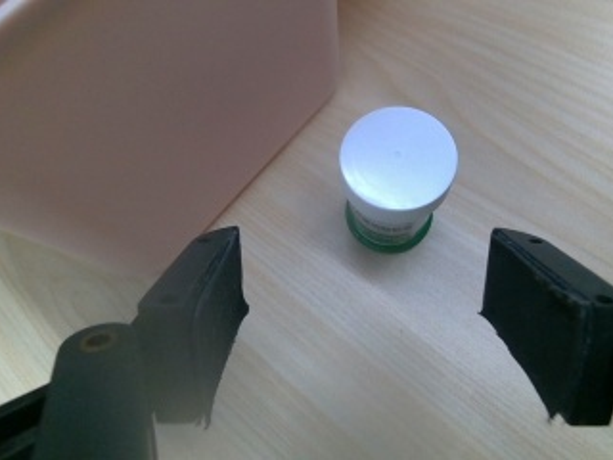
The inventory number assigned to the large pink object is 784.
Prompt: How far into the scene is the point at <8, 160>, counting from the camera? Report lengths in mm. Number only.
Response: 101

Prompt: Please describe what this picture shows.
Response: The picture shows two dark gripper fingers above a light wooden surface, with a small white and green container between them and part of a large pink object at the upper left.

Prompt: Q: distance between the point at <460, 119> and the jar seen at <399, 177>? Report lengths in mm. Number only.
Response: 88

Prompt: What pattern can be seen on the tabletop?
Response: The tabletop shows a light wood grain pattern.

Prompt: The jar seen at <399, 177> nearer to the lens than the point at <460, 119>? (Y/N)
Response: Y

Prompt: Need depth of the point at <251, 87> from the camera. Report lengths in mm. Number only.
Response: 156

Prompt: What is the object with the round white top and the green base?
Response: It appears to be a small cylindrical container standing on the surface.

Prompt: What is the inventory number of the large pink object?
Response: Number 784.

